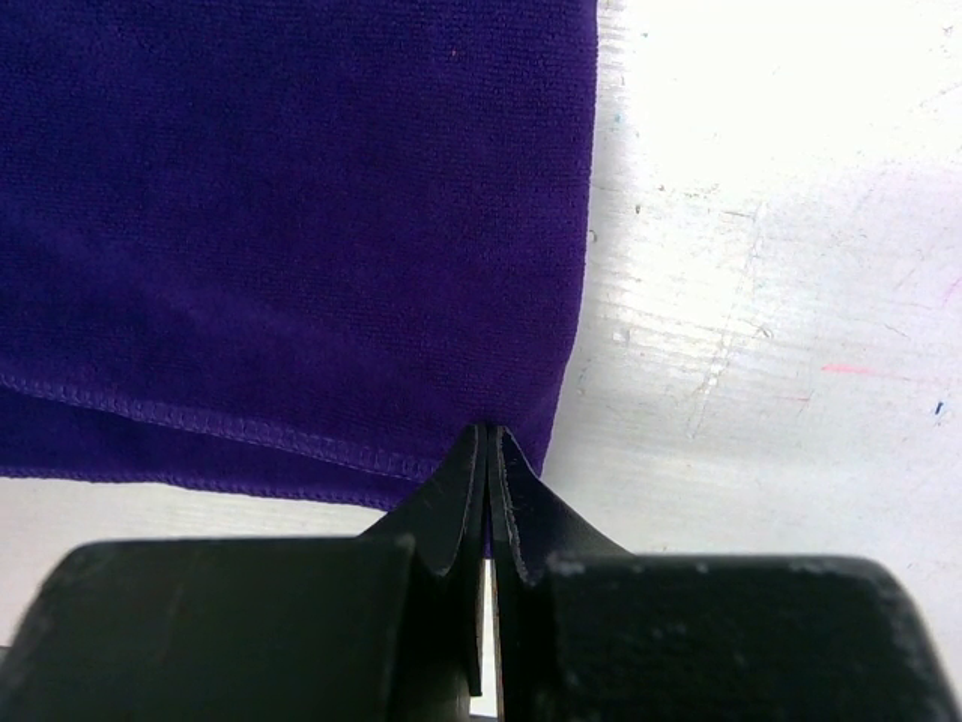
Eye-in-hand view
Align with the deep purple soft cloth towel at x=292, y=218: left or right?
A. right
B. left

B. left

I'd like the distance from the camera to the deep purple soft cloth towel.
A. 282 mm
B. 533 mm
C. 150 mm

C. 150 mm

